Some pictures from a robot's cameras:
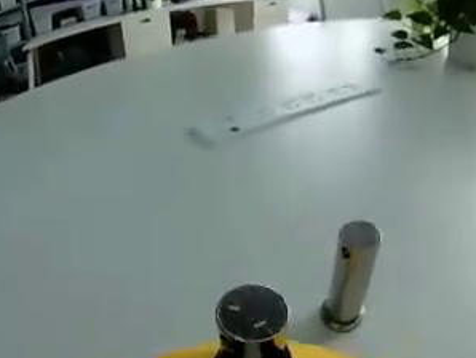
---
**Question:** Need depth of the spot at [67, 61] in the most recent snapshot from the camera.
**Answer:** 415 cm

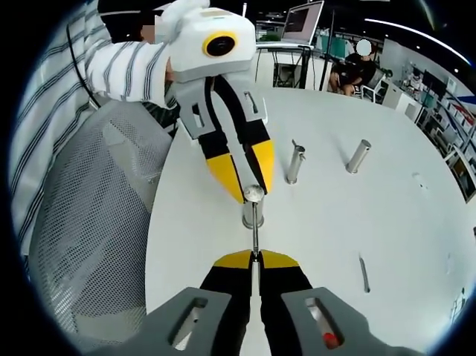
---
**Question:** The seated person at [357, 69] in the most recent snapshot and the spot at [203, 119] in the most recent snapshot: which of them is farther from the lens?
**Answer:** The seated person at [357, 69] in the most recent snapshot

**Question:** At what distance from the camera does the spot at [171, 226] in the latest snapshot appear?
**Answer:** 19 cm

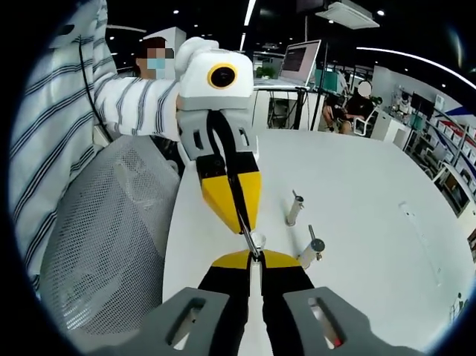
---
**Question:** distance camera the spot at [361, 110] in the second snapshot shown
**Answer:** 42 cm

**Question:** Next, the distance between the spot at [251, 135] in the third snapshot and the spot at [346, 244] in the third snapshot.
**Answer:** 25 cm

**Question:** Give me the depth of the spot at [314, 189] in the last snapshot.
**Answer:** 34 cm

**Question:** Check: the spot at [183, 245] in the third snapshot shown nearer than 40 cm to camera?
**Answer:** Yes

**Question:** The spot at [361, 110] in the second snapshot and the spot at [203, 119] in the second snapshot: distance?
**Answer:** 58 cm

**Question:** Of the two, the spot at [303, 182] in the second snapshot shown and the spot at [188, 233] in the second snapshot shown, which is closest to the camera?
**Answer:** The spot at [188, 233] in the second snapshot shown

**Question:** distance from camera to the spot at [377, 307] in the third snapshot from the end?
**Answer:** 18 cm

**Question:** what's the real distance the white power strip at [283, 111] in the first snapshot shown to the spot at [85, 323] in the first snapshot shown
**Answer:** 34 cm

